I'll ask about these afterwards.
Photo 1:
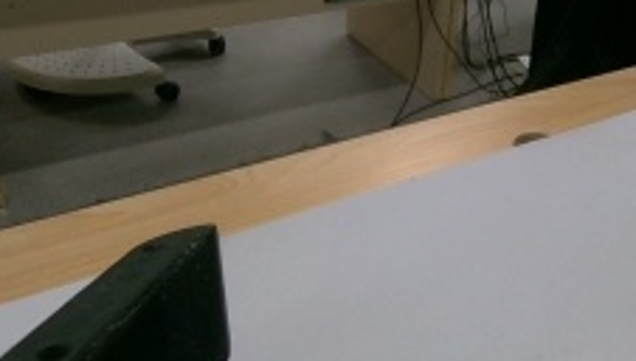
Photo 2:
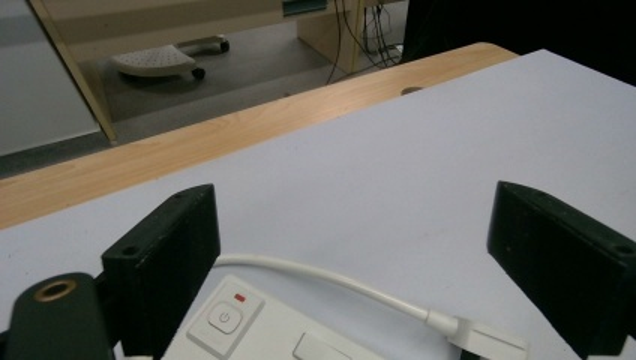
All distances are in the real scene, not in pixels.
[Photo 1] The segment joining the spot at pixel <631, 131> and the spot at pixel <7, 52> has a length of 1187 millimetres.
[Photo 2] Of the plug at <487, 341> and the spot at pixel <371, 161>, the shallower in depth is the plug at <487, 341>.
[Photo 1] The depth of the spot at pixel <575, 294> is 344 millimetres.
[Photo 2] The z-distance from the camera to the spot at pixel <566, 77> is 457 millimetres.
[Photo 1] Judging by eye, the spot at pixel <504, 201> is 420 millimetres from the camera.
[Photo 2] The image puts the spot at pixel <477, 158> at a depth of 330 millimetres.
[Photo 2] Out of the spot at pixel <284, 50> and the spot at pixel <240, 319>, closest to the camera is the spot at pixel <240, 319>.
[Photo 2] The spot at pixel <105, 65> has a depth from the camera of 1717 millimetres.
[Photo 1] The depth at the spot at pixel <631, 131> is 498 millimetres.
